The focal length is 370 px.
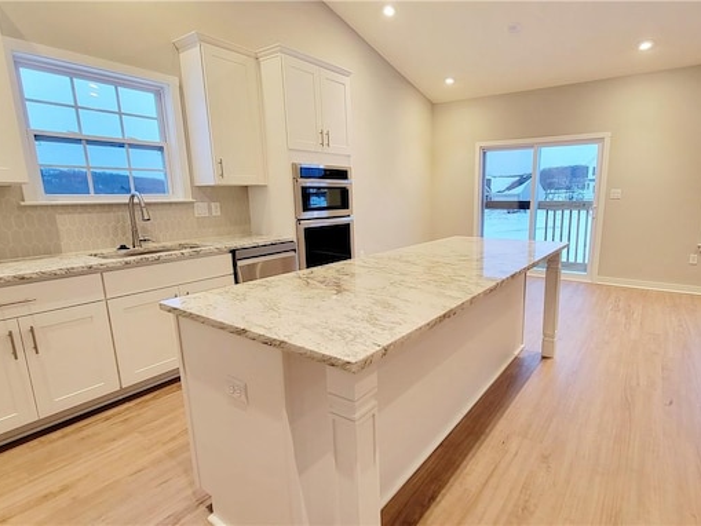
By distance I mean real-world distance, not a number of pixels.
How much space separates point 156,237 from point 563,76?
477cm

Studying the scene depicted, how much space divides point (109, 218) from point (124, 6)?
4.69 ft

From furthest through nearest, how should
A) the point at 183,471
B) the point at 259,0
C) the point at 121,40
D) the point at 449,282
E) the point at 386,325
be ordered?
1. the point at 259,0
2. the point at 121,40
3. the point at 183,471
4. the point at 449,282
5. the point at 386,325

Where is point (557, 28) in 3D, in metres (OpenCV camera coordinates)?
(2.02, -2.29, 3.46)

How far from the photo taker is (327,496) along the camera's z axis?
1.16m

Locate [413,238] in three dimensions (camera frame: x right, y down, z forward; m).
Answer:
(0.98, -0.36, 5.51)

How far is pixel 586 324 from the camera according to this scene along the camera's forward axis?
3.26 m

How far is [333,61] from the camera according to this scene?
13.2 feet

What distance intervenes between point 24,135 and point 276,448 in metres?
2.47

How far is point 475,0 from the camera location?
3.31 metres

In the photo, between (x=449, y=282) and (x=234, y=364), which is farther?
(x=449, y=282)

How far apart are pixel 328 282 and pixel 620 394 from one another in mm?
1953

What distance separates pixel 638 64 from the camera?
386cm

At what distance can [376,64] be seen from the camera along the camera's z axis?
4539mm

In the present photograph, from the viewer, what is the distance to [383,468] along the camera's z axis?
4.71 ft

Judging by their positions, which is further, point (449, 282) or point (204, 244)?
point (204, 244)

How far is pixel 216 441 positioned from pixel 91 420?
1.32 metres

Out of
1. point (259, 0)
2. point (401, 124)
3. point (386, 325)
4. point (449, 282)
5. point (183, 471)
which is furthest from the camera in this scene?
point (401, 124)

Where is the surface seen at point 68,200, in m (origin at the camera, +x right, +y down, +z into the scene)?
(-1.79, -0.40, 2.51)

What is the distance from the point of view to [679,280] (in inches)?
162

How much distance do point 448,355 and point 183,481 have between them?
1296mm

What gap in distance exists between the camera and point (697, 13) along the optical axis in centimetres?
297

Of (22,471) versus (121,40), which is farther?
(121,40)
